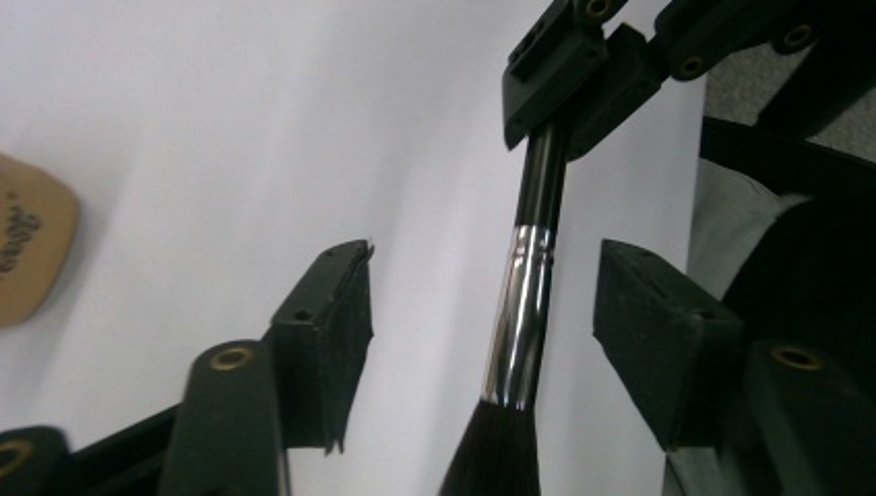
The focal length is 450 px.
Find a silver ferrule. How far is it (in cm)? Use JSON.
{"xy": [521, 319], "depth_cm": 11.3}
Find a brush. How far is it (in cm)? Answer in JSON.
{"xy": [494, 466], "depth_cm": 8.2}
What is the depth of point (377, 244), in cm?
22.2
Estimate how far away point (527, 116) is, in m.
0.127
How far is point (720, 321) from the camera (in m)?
0.067
